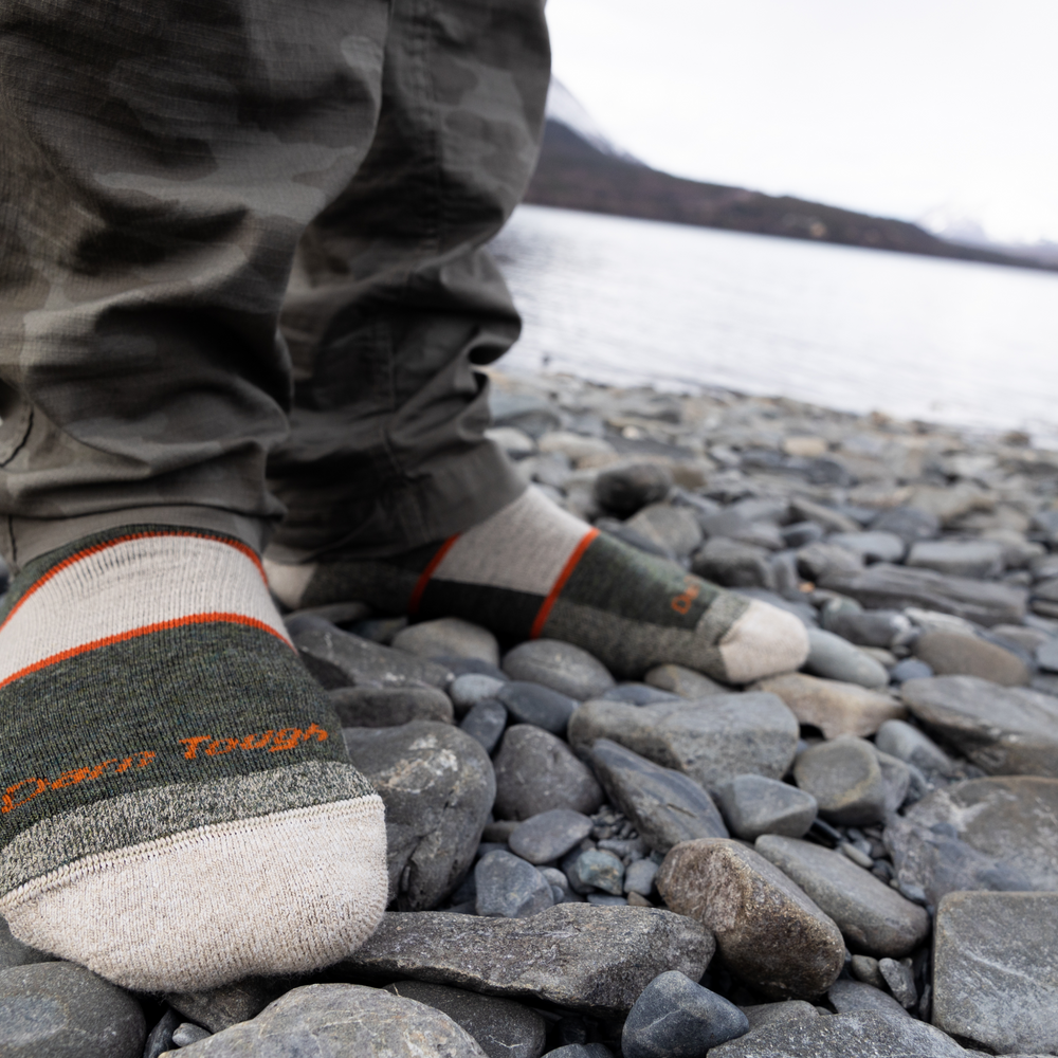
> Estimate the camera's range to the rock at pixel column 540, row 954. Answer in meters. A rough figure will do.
0.39
